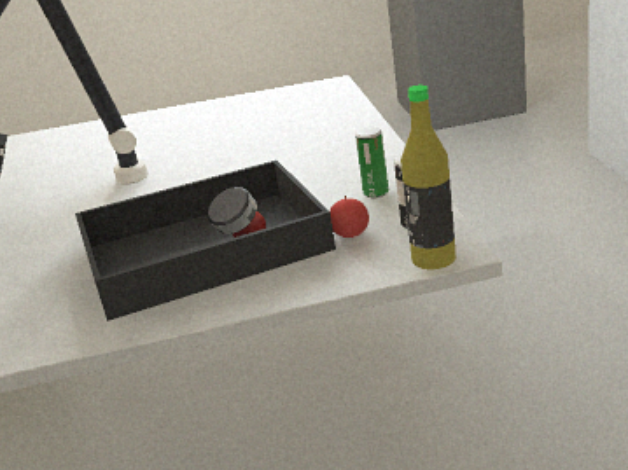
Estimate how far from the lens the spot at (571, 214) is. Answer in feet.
9.1 feet

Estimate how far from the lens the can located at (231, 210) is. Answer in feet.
4.8 feet

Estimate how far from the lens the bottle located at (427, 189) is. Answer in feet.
4.2 feet

